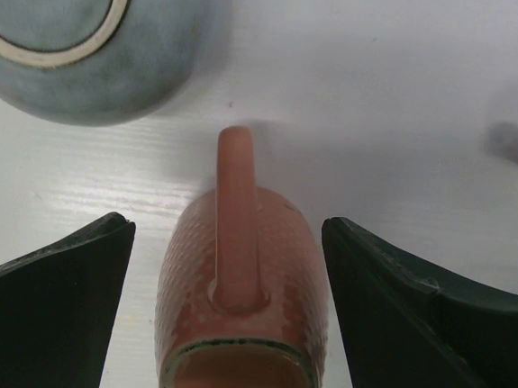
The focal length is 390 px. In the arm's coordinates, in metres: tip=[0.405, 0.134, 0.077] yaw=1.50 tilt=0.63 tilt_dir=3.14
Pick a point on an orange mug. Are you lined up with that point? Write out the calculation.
Orange mug: at (240, 334)
Spot straight below the gripper: (226, 217)
Error right in the image ≈ 0.007 m
Error up in the image ≈ -0.023 m
Image right, in the arm's axes = (cos(yaw), sin(yaw)) = (cos(1.50), sin(1.50)) = (0.071, 0.997)
Image up, in the arm's axes = (-sin(yaw), cos(yaw)) = (-0.997, 0.071)
Move = error right * image right + error up * image up = 0.007 * (0.071, 0.997) + (-0.023) * (-0.997, 0.071) = (0.023, 0.005) m
New position = tip + move = (0.405, 0.134) + (0.023, 0.005) = (0.428, 0.139) m
Distance to move = sqrt(0.023^2 + 0.005^2) = 0.024 m
Lined up (within 0.02 m)? 0.024 >= 0.02, so no
